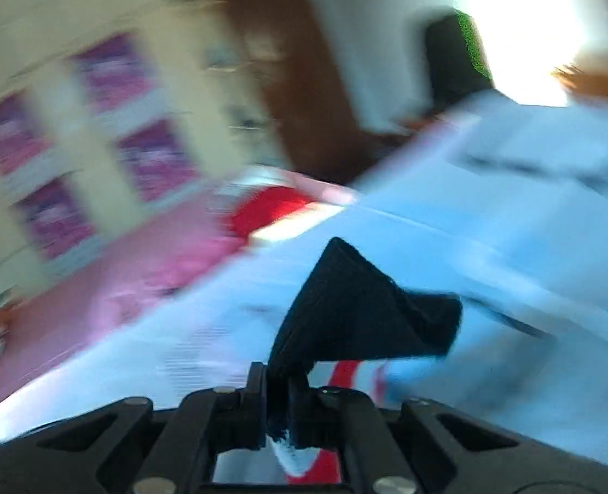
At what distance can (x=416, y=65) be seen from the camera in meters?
2.793

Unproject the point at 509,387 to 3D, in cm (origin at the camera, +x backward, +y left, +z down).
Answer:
(-21.3, -12.4, 8.1)

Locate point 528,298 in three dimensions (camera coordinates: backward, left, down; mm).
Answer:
(-265, -163, 34)

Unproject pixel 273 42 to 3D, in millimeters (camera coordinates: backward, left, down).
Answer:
(-2978, 218, -1627)

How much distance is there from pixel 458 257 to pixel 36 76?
257.5 cm

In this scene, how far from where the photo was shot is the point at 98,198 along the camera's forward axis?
2318mm

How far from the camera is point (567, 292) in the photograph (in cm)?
25.1

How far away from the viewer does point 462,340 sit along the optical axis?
0.262 m

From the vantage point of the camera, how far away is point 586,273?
0.832 feet

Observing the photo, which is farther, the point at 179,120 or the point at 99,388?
the point at 179,120

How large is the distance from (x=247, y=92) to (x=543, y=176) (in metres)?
2.937

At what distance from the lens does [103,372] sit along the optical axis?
415 millimetres

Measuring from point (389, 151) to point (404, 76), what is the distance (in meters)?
0.664

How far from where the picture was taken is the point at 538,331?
0.238 m

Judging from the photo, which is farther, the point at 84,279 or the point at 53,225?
the point at 53,225

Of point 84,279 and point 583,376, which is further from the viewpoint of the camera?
point 84,279

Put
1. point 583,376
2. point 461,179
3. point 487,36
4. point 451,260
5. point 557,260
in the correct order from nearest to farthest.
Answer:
1. point 583,376
2. point 557,260
3. point 451,260
4. point 461,179
5. point 487,36

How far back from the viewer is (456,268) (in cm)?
33.0

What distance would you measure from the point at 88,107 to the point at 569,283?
2.555 metres

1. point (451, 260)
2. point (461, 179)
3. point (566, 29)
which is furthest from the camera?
point (566, 29)

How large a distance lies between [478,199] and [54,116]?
2.471m

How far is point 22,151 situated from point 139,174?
0.787 m

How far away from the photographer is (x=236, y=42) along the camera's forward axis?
112.23 inches
